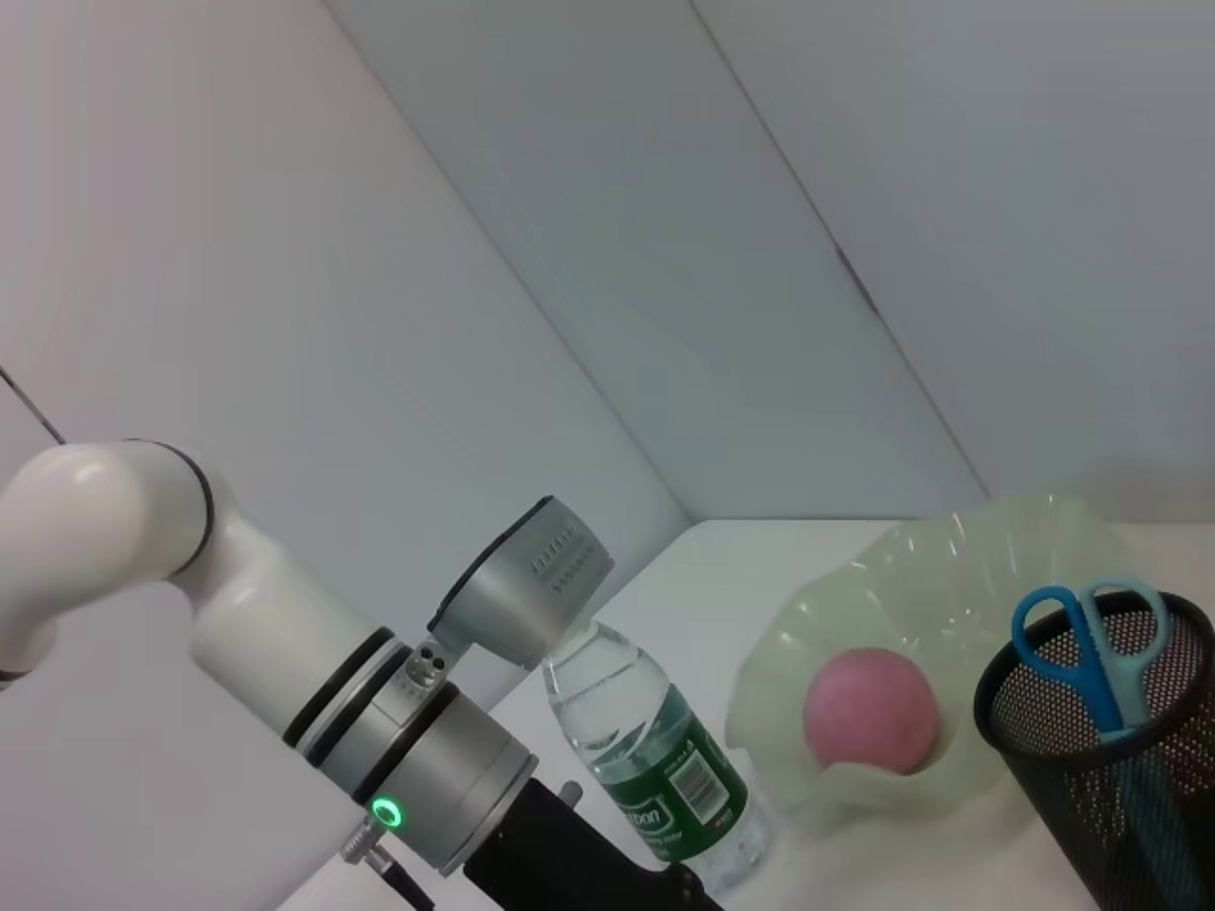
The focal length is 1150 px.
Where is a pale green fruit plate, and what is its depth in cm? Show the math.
Position in the image: (836, 608)
Endpoints: (802, 815), (1034, 494)
Size in the image = √((1034 − 802)² + (815 − 494)²) = 396 px
Actual size ≈ 21.0 cm
Depth = focal length × actual size ÷ size in the image = 1150 × 21.0 ÷ 396 = 61.0 cm
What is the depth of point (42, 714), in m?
0.84
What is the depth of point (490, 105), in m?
0.86
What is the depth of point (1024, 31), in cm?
49.5
